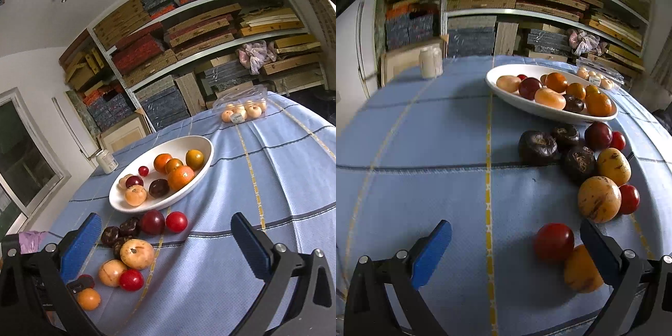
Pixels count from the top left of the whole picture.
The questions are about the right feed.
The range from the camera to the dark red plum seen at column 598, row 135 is 17.7 cm.
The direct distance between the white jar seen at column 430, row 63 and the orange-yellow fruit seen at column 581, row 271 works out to 49.4 cm.
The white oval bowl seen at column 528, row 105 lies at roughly 19.6 cm from the camera.
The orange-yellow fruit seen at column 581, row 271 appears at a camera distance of 8.2 cm.
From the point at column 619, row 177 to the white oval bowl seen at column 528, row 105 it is 14.2 cm.
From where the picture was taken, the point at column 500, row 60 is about 48.3 cm away.
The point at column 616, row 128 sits 24.6 cm from the camera.
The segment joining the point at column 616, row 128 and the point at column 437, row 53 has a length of 46.4 cm.
